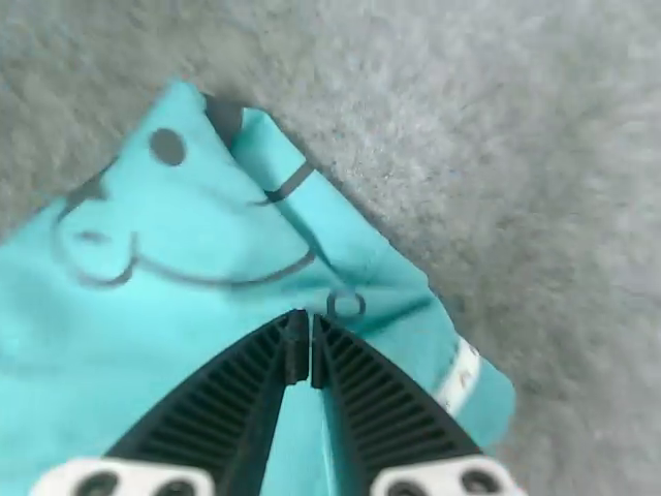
The 3D distance between pixel column 9, row 80 and pixel column 437, row 265 comes to 16.6 centimeters.
Pixel column 342, row 146 lies at roughly 17.6 centimeters from the camera.
The real-world distance between pixel column 558, row 408 and pixel column 598, row 335 is approximately 3.7 centimeters.
From the viewpoint of this photo, pixel column 598, row 335 is 20.5 centimeters away.
Seen from the camera, pixel column 437, row 265 lies at a depth of 18.9 centimeters.
Taking depth into account, pixel column 342, row 146 and pixel column 181, row 224 are 7.0 centimeters apart.
The distance between the lens and pixel column 420, row 397 is 9.6 centimeters.
Looking through the camera, pixel column 181, row 224 is about 13.5 centimeters away.
